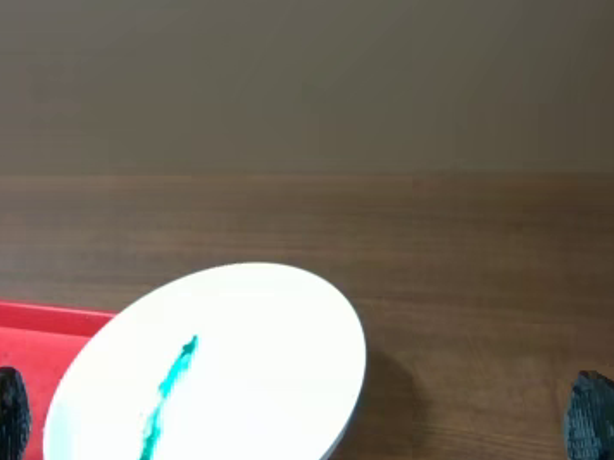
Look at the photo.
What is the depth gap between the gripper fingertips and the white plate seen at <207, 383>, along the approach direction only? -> Still 184 millimetres.
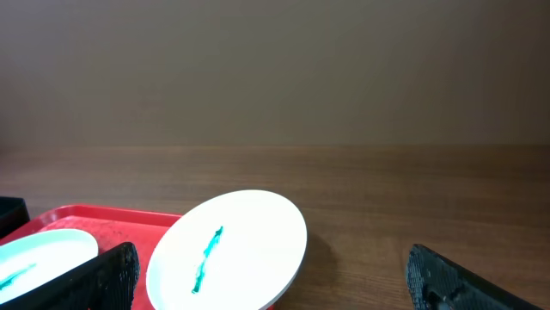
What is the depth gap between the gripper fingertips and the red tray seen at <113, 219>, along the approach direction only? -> Still 278 millimetres.
